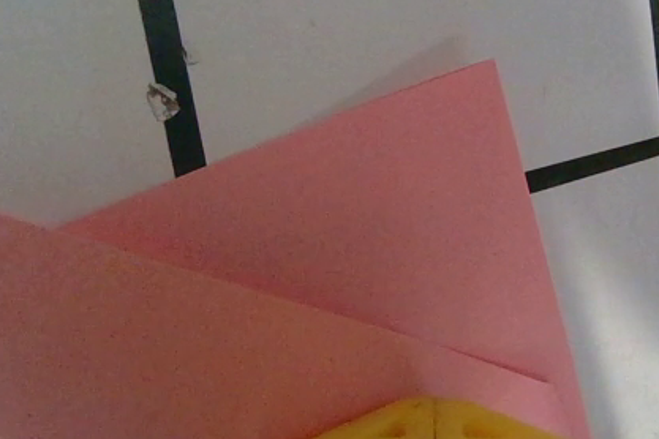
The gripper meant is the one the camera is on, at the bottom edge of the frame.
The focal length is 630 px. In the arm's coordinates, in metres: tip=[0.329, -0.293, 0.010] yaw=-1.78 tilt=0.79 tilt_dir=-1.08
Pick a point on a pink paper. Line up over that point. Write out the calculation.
Pink paper: pixel (386, 215)
Going straight down, the gripper lands at: (420, 427)
Error right in the image ≈ -0.007 m
Error up in the image ≈ 0.032 m
Image right, in the arm's axes = (cos(yaw), sin(yaw)) = (cos(-1.78), sin(-1.78)) = (-0.208, -0.978)
Image up, in the arm's axes = (-sin(yaw), cos(yaw)) = (0.978, -0.208)
Move = error right × image right + error up × image up = -0.007 × (-0.208, -0.978) + 0.032 × (0.978, -0.208) = (0.033, 0.000) m
New position = tip + move = (0.329, -0.293) + (0.033, 0.000) = (0.362, -0.293) m
Length of the move = √(0.033² + 0.000²) = 0.033 m
Lined up to begin with (within 0.02 m)? 0.033 ≥ 0.02, so no
